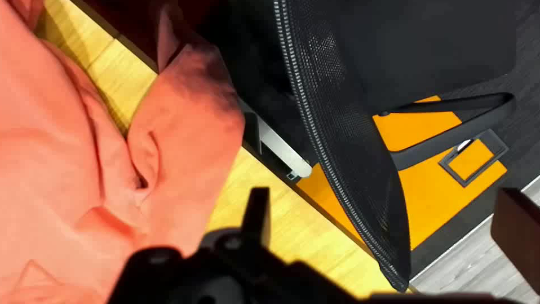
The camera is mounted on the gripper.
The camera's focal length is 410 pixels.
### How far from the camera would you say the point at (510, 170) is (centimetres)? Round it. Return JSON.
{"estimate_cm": 180}

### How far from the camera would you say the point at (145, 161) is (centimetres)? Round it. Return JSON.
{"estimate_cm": 57}

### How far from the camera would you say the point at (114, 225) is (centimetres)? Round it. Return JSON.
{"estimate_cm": 62}

